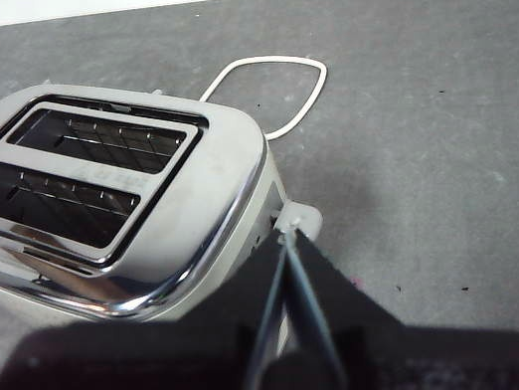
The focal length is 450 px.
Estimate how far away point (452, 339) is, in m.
0.058
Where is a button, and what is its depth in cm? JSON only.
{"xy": [298, 216], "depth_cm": 29.0}
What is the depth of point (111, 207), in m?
0.294
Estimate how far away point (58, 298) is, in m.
0.232
